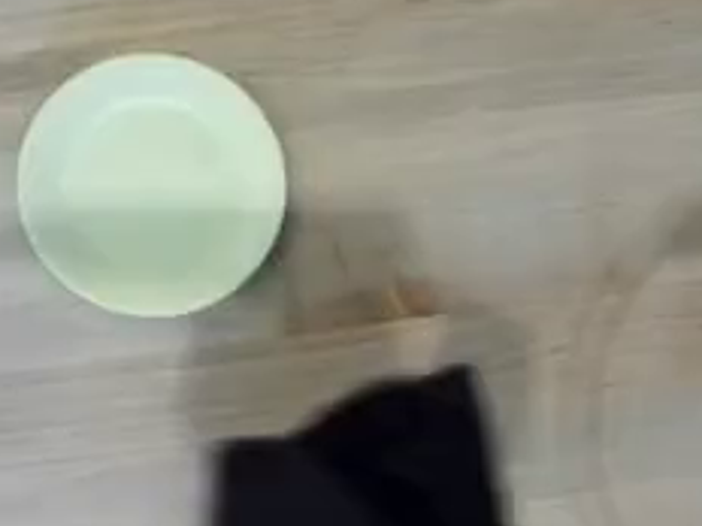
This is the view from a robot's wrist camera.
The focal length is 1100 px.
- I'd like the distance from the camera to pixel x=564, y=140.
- 52.1 centimetres
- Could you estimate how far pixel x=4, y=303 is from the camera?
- 48.0 centimetres
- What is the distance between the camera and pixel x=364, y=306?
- 50.2 centimetres
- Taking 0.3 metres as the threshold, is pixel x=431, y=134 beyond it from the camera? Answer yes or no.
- yes
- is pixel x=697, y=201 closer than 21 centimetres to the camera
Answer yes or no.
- no
